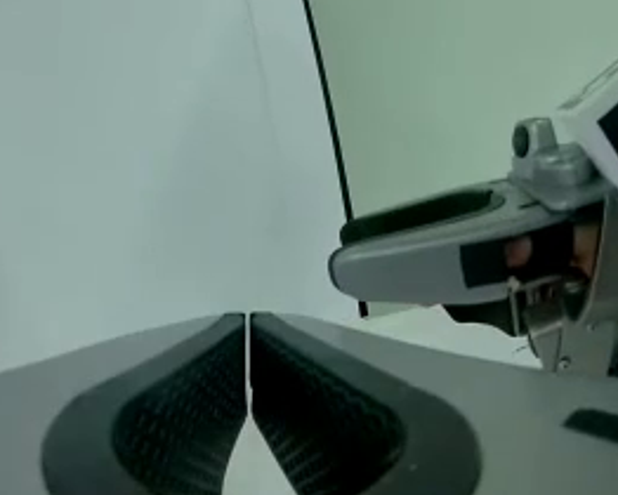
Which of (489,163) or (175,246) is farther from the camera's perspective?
(489,163)

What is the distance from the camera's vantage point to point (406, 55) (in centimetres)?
71.0

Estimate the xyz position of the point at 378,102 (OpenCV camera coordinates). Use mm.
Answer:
(160, -308, 734)

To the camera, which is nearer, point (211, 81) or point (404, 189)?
point (211, 81)

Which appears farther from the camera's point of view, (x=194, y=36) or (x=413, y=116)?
(x=413, y=116)

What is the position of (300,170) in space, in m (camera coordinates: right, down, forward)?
(-0.013, -0.132, 0.612)

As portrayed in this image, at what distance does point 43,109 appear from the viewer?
55.1 cm

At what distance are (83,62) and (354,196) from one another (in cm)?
63.4

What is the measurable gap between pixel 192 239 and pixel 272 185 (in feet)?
0.60

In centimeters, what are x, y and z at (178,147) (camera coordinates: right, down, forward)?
(-23.4, -17.4, 59.0)

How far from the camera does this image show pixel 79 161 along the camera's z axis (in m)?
0.59

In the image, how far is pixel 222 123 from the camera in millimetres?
581

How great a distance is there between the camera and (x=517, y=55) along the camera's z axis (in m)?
0.73

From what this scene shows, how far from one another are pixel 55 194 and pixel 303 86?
0.54 metres

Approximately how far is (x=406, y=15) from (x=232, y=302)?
2.364 feet

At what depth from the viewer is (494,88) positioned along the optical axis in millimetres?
749

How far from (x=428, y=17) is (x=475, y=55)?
0.14 metres

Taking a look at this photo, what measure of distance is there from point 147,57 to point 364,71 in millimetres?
459

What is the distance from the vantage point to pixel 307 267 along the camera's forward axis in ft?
2.17

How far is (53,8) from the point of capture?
0.49m

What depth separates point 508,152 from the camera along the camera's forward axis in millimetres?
794
